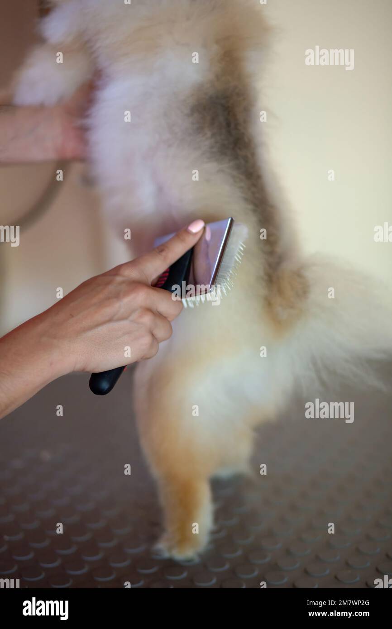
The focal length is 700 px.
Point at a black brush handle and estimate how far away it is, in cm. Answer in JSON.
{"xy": [170, 282], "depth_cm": 61.1}
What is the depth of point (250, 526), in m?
0.674
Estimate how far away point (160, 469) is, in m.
0.672
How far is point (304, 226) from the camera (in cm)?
70.9
